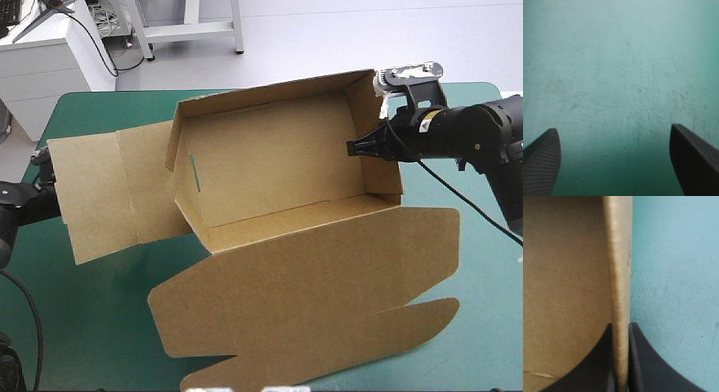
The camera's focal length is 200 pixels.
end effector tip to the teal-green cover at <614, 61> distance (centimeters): 22.2
